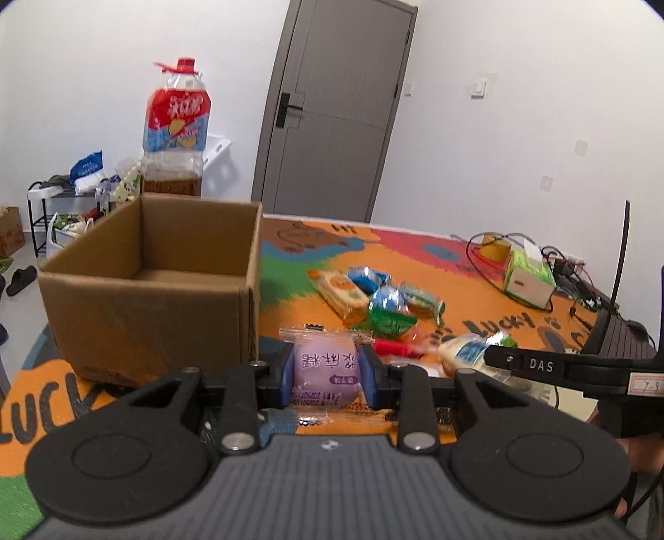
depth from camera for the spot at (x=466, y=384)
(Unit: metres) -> 0.086 metres
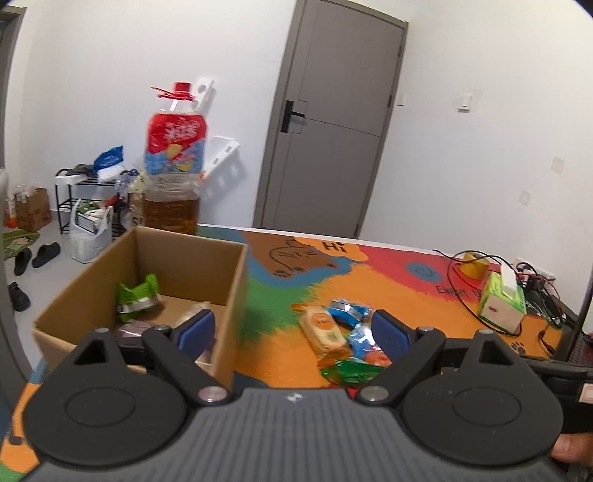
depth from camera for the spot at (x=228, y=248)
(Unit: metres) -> 0.319 metres
